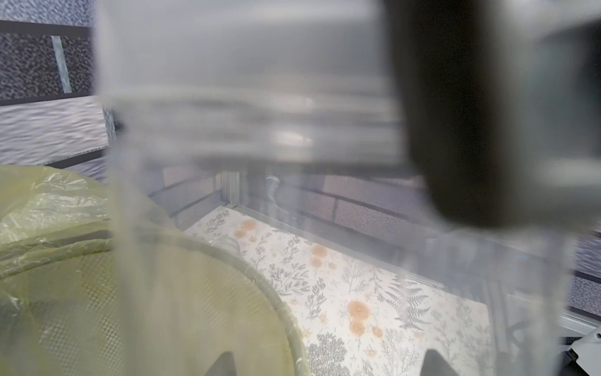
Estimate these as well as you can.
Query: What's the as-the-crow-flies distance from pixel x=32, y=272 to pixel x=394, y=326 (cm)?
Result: Pixel x=394, y=326 lies at a distance from pixel x=32, y=272 of about 38.1 cm.
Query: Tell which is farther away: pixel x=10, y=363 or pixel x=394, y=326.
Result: Between pixel x=10, y=363 and pixel x=394, y=326, the one lying at greater depth is pixel x=394, y=326.
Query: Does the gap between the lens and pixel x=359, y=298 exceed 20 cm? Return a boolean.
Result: true
